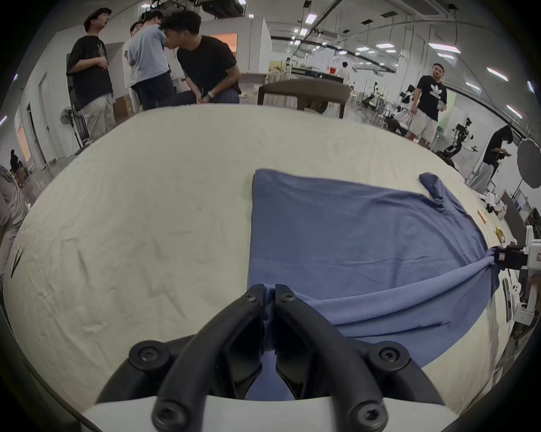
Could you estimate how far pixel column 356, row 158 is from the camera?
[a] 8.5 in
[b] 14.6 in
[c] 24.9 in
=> [b] 14.6 in
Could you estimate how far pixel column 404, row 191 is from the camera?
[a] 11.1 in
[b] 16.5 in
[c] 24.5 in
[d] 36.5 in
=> [a] 11.1 in
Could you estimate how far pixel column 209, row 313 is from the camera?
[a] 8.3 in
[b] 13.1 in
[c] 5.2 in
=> [c] 5.2 in
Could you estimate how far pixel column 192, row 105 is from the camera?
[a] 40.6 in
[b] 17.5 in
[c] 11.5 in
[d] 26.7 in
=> [d] 26.7 in
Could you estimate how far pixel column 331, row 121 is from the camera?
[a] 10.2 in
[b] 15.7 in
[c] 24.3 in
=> [c] 24.3 in
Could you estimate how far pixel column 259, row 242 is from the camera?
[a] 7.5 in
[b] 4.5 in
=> [a] 7.5 in
